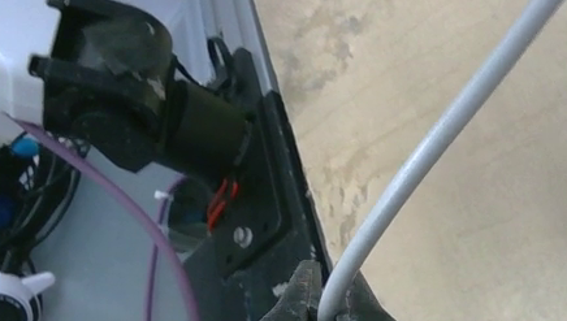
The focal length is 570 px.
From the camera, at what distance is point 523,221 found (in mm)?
241

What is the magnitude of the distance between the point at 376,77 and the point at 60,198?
493 mm

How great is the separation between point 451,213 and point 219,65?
0.276m

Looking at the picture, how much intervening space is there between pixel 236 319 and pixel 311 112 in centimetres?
15.0

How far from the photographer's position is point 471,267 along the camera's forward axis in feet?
0.831

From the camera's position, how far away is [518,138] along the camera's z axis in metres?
0.259

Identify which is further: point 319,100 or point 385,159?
point 319,100

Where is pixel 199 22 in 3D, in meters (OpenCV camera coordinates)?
(-0.084, -0.139, 0.601)

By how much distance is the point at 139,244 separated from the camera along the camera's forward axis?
52.6 centimetres

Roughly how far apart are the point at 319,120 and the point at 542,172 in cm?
17.5

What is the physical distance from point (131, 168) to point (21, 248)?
38.8 centimetres

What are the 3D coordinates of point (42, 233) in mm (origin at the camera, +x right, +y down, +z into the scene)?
(-295, 91, 715)

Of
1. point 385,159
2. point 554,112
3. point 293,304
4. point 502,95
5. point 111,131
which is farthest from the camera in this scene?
point 111,131

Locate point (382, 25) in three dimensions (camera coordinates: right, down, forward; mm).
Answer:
(65, -88, 373)

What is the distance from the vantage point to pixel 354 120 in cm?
36.0

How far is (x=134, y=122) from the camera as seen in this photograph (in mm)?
357

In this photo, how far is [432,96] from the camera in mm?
313

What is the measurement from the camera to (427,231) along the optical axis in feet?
0.923

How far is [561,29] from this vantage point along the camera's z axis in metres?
0.263

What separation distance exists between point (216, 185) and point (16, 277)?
0.324m

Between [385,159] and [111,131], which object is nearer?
[385,159]

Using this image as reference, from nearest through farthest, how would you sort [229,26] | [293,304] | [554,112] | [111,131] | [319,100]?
[293,304]
[554,112]
[111,131]
[319,100]
[229,26]

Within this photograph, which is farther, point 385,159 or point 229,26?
point 229,26
